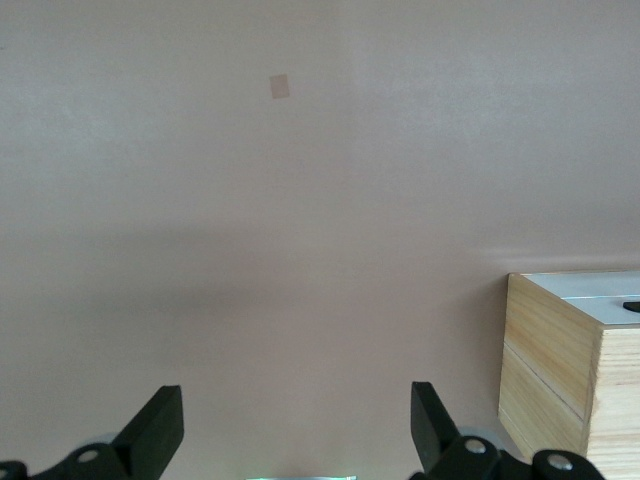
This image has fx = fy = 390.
Tell me the distance from the viewpoint to the point at (467, 445). (Unit: centimeters) A rough figure will do. Answer: 10 cm
Depth of the point at (233, 373) from the viewer, in centimeters? A rough figure will do. Answer: 62 cm
Let me know the depth of the point at (614, 237). (Unit: centimeters) A rough figure will do. Answer: 58 cm
